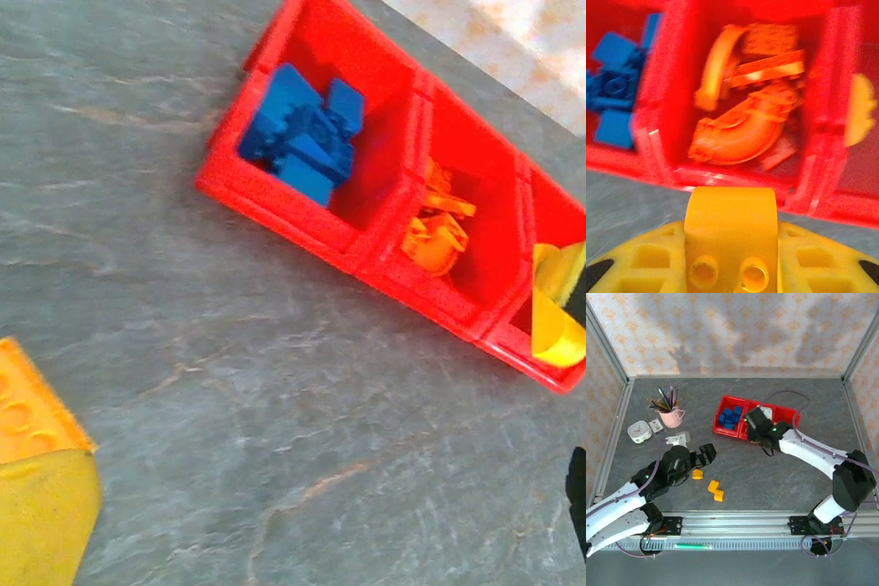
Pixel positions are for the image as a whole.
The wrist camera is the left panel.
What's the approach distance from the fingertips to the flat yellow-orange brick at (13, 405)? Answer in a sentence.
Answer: Along the gripper's pointing direction, the flat yellow-orange brick at (13, 405) lies ahead of the fingertips by 92 mm.
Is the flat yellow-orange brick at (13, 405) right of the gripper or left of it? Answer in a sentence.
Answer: Measured against the claw, the flat yellow-orange brick at (13, 405) lies left.
